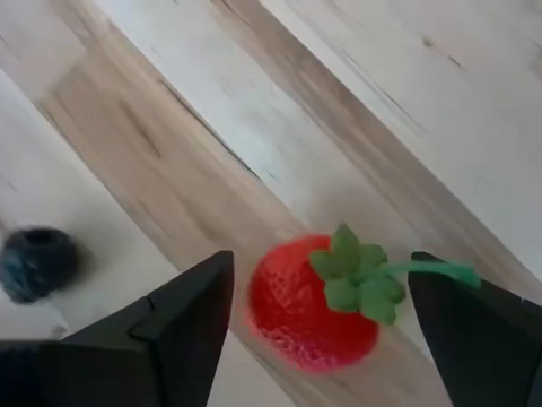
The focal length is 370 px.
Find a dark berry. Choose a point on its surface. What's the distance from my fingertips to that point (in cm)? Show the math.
Where the fingertips would meet: pixel (330, 271), depth ~ 11.0 cm
Dark berry: pixel (38, 258), depth ~ 11.6 cm
Forward = object depth - fingertip depth = 11.6 - 11.0 = 0.6 cm
Right of the fingertips ~ -9.3 cm
Down from the fingertips ~ -0.3 cm
Total distance = sqrt(forward**2 + right**2 + down**2) = sqrt(0.6**2 + (-9.3)**2 + (-0.3)**2) = 9.3 cm
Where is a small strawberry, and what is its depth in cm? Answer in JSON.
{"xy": [324, 289], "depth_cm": 8.8}
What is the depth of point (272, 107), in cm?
13.1
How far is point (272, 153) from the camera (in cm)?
13.0
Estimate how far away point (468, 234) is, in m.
0.122
